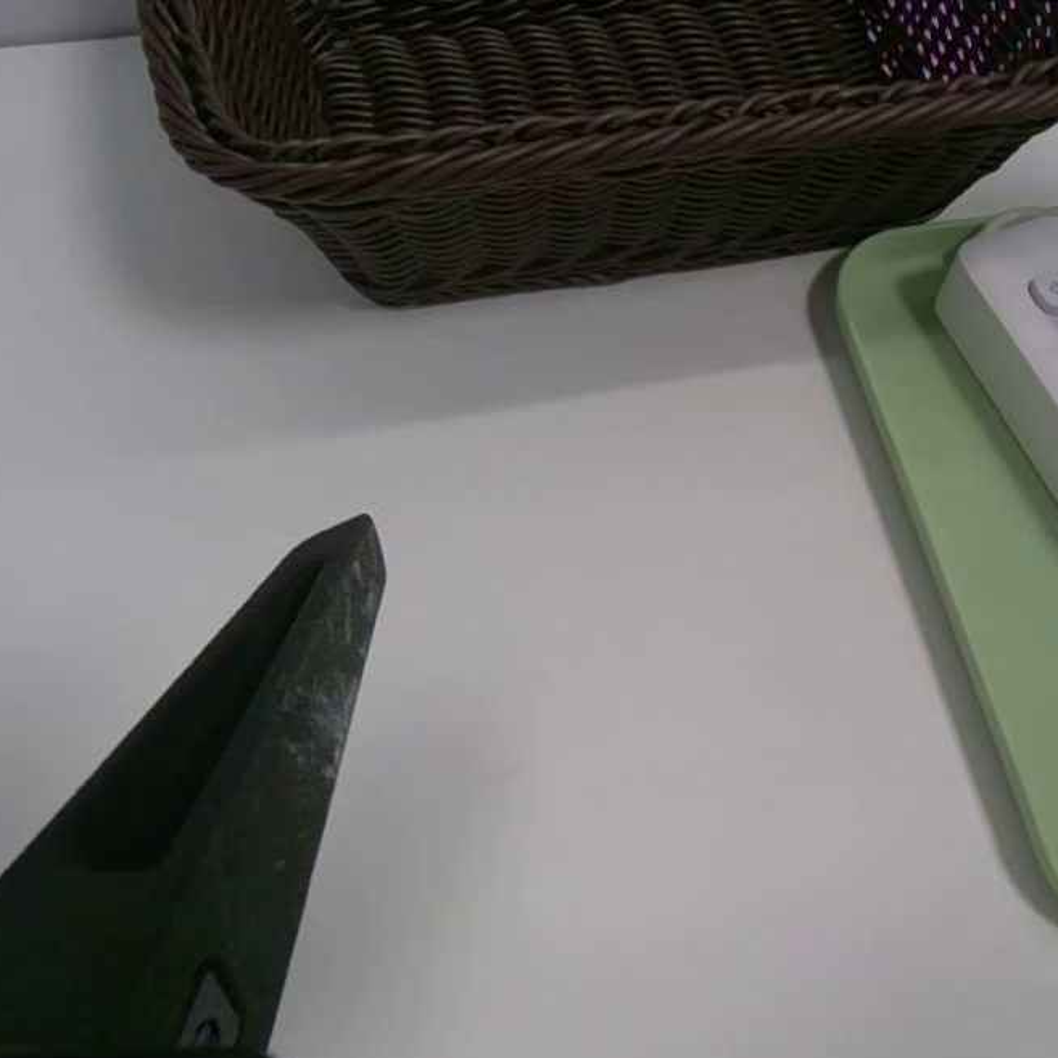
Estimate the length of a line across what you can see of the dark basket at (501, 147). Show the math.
Physical size ≈ 26.0 cm
Opposite edges: (181, 152), (1012, 152)
Size in the image = 1012 - 181 = 831 px
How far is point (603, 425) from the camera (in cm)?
36.3
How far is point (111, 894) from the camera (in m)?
0.07
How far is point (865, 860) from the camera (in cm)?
30.5
